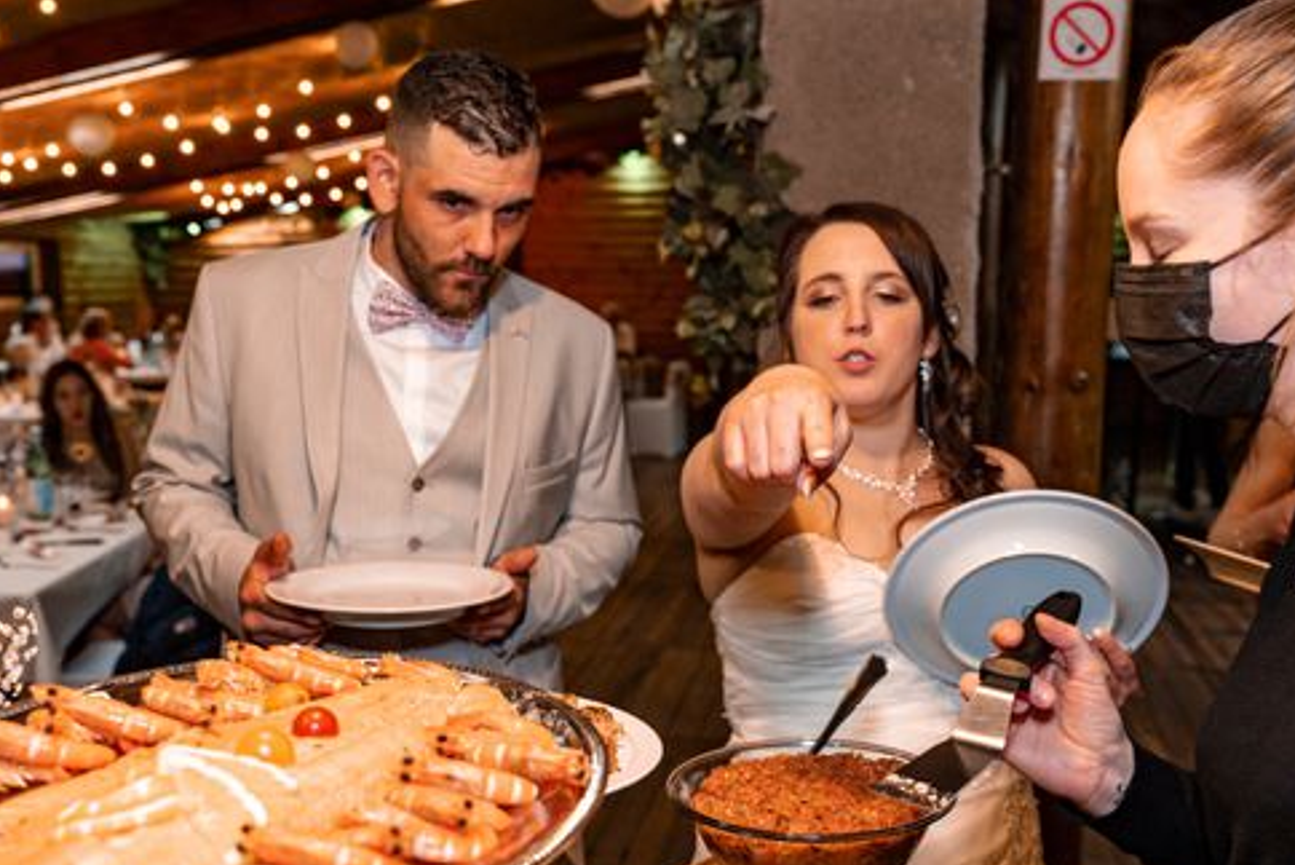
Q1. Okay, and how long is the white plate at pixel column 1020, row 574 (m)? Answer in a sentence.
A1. The length of the white plate at pixel column 1020, row 574 is about 0.26 metres.

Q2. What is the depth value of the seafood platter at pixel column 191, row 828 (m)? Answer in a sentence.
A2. Seen from the camera, the seafood platter at pixel column 191, row 828 lies at a depth of 1.28 metres.

